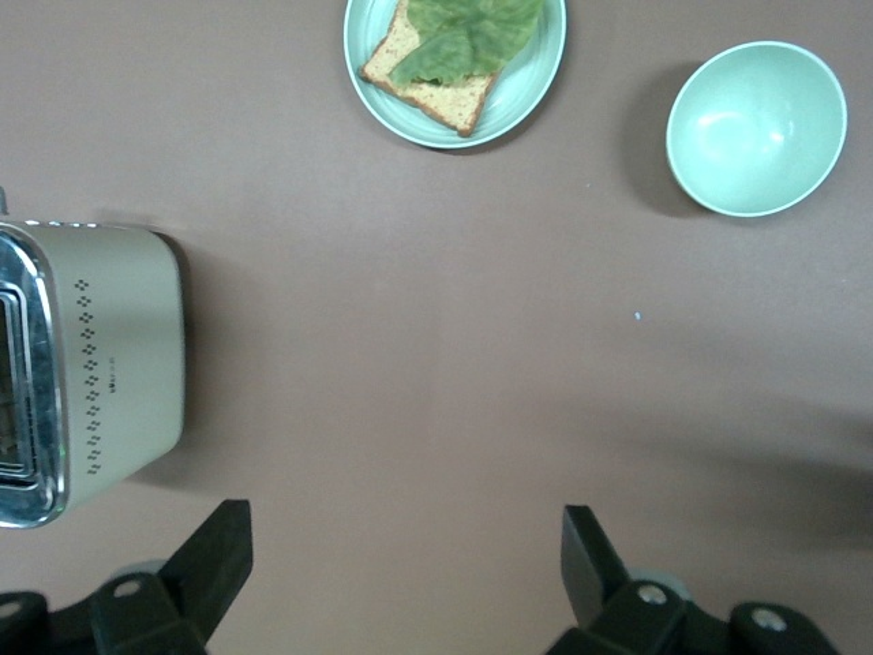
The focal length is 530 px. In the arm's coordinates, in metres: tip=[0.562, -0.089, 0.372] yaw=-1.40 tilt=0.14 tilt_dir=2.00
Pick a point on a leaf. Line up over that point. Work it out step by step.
Leaf: pixel (471, 37)
Where the gripper would land: (480, 349)
Gap right in the picture ≈ -0.004 m
Gap up in the picture ≈ 0.280 m
Picture right, in the arm's axes = (cos(yaw), sin(yaw)) = (cos(-1.40), sin(-1.40)) = (0.170, -0.985)
Picture up, in the arm's axes = (-sin(yaw), cos(yaw)) = (0.985, 0.170)
Move = gap right × picture right + gap up × picture up = -0.004 × (0.170, -0.985) + 0.280 × (0.985, 0.170) = (0.275, 0.052) m
Target = tip + move = (0.562, -0.089) + (0.275, 0.052) = (0.837, -0.037) m
Length of the move = √(0.275² + 0.052²) = 0.280 m
Lined up before moving (within 0.02 m)? 0.280 ≥ 0.02, so no
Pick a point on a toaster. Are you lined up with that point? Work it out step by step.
Toaster: pixel (92, 341)
Where the gripper would land: (480, 349)
Gap right in the picture ≈ -0.314 m
Gap up in the picture ≈ 0.026 m
Picture right, in the arm's axes = (cos(yaw), sin(yaw)) = (cos(-1.40), sin(-1.40)) = (0.170, -0.985)
Picture up, in the arm's axes = (-sin(yaw), cos(yaw)) = (0.985, 0.170)
Move = gap right × picture right + gap up × picture up = -0.314 × (0.170, -0.985) + 0.026 × (0.985, 0.170) = (-0.028, 0.314) m
Target = tip + move = (0.562, -0.089) + (-0.028, 0.314) = (0.534, 0.225) m
Length of the move = √((-0.028)² + 0.314²) = 0.315 m
Lined up (within 0.02 m)? 0.315 ≥ 0.02, so no
